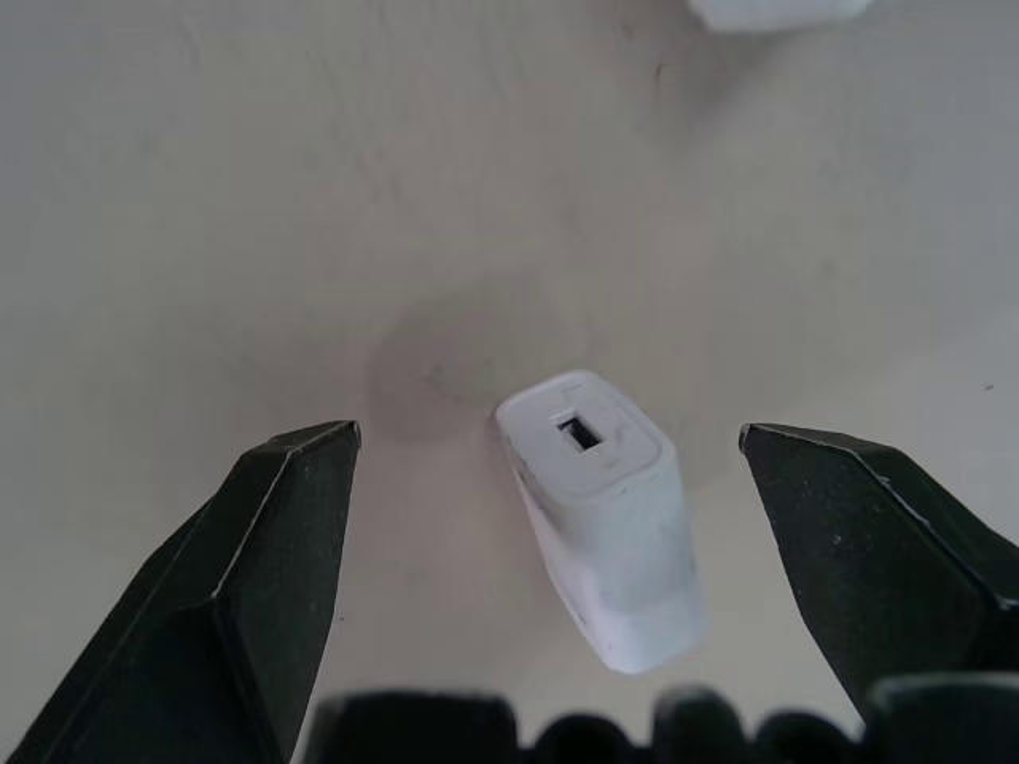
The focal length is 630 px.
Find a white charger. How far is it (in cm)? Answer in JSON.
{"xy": [609, 516], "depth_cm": 9.5}
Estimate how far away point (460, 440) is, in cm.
13.2
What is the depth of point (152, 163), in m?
0.093
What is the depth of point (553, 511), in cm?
10.9
